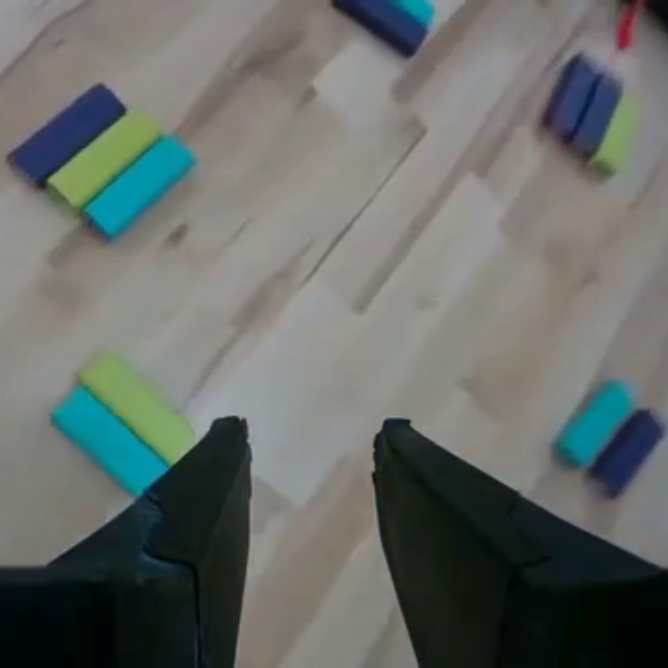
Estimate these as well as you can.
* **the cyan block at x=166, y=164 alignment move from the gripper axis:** 6.9 centimeters left, 3.1 centimeters up
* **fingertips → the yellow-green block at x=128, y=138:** 30.9 centimeters
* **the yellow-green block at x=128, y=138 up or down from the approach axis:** up
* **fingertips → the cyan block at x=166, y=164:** 30.0 centimeters
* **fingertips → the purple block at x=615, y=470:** 42.1 centimeters
